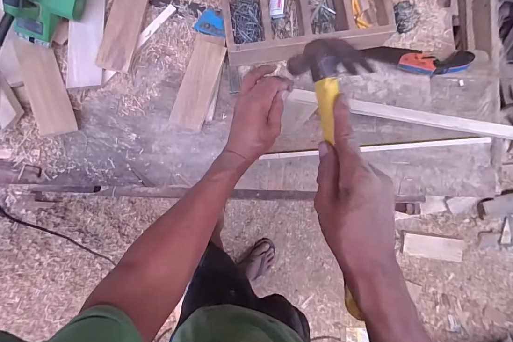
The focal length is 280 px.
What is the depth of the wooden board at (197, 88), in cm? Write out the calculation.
Edge pixels: (216, 37), (186, 129)
Real size ≈ 22.4 cm
Size in pixels = sqrt((216 - 186)^2 + (129 - 37)^2) = 97 px
Distance = focal length * real size / size in pixels = 280 * 22.4 / 97 = 64.7 cm
